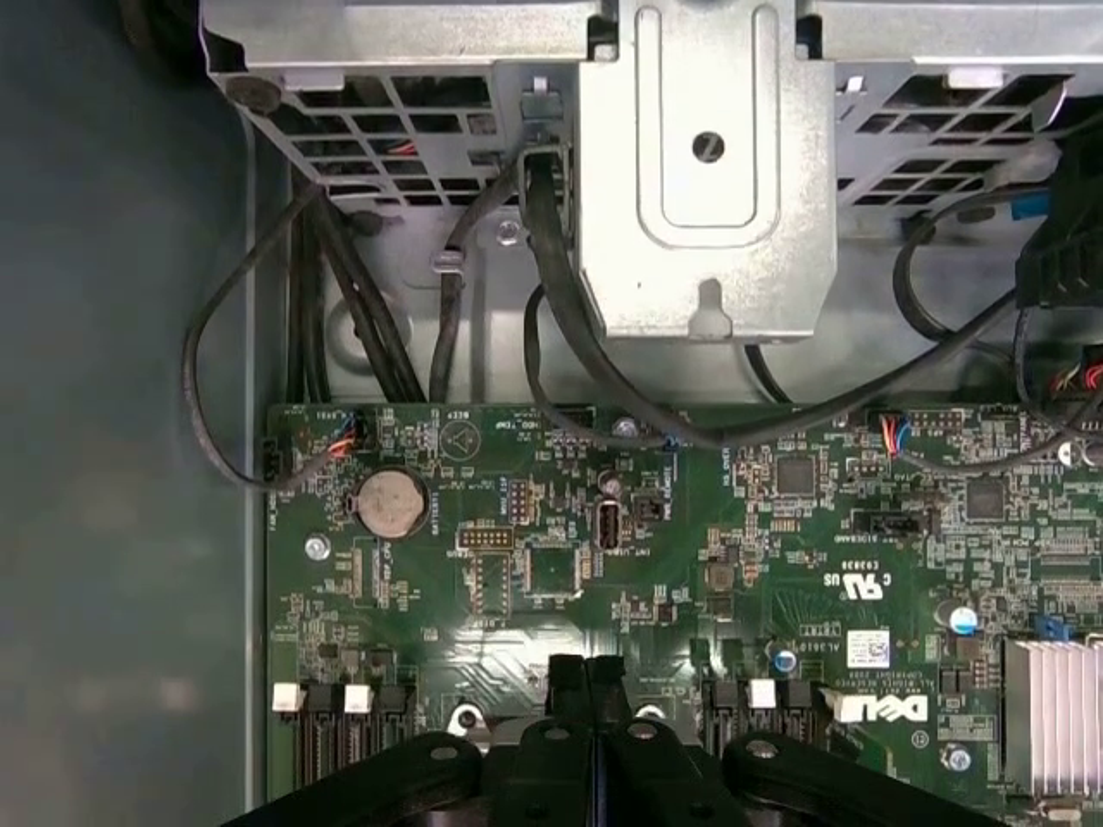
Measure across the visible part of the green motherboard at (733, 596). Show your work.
True size: about 25.1 cm
Edges: (267, 547), (1087, 634)
Apparent size = sqrt((1087 - 267)^2 + (634 - 547)^2) = 825 px
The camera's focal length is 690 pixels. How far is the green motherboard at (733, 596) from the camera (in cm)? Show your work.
Depth = focal length * true size / apparent size = 690 * 25.1 / 825 = 21.0 cm
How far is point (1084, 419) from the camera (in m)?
0.201
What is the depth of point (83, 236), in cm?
13.3
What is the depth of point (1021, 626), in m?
0.206
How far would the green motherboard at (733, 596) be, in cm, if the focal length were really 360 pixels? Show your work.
Depth = focal length * true size / apparent size = 360 * 25.1 / 825 = 11.0 cm
